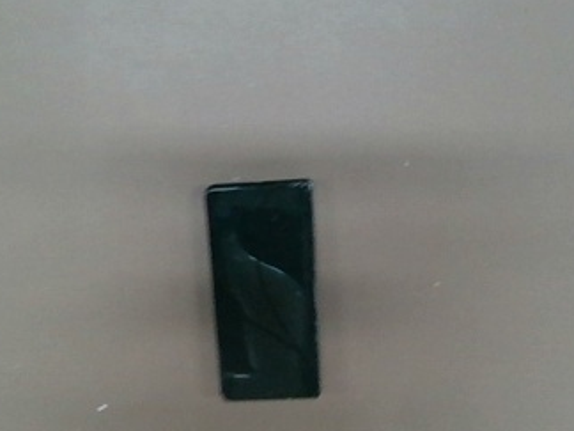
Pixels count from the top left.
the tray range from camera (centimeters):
no tray visible
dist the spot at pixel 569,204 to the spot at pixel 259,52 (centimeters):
23.0
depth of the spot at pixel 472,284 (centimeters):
47.7
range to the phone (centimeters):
46.5
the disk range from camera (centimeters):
can't see any disk
